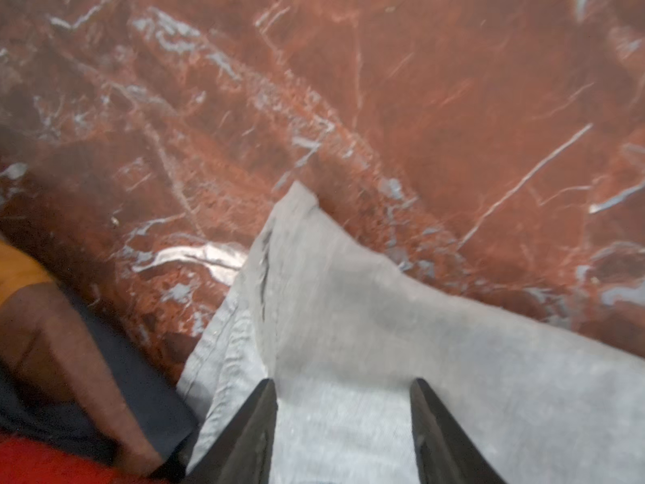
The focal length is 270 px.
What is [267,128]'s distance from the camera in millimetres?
118

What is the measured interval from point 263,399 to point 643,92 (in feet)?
0.52

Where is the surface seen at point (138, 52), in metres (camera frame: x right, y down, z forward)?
(-0.083, -0.081, 0.131)

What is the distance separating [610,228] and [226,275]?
0.502 feet

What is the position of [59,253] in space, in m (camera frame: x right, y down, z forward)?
(-0.134, 0.006, 0.151)

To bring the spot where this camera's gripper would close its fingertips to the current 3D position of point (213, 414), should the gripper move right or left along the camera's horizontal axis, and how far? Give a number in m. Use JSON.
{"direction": "left", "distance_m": 0.056}

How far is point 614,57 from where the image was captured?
0.09 metres

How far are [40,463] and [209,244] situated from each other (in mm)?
92

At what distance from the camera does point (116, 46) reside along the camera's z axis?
5.26 inches

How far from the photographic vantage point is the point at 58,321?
0.412 ft

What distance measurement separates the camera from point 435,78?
10.0 cm

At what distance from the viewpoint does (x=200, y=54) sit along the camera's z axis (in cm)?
12.4

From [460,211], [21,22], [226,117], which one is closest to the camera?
[460,211]

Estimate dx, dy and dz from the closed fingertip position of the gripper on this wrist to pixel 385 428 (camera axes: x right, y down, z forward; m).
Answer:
(0.018, 0.017, 0.009)

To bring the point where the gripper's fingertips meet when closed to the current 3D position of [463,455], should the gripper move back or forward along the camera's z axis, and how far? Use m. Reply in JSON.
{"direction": "back", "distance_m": 0.035}

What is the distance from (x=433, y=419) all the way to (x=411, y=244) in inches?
2.24

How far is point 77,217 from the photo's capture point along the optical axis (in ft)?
0.48

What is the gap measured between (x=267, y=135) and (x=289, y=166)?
1.6 cm

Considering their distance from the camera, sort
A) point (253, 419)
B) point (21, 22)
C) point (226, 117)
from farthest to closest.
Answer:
1. point (21, 22)
2. point (226, 117)
3. point (253, 419)

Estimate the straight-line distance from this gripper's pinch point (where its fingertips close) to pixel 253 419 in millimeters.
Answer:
31

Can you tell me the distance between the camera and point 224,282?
0.13m

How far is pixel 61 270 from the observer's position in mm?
151

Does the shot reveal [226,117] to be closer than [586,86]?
No

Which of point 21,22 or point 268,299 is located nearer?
point 268,299

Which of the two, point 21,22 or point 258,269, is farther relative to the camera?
point 21,22

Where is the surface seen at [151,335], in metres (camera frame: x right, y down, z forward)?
(-0.083, 0.043, 0.141)
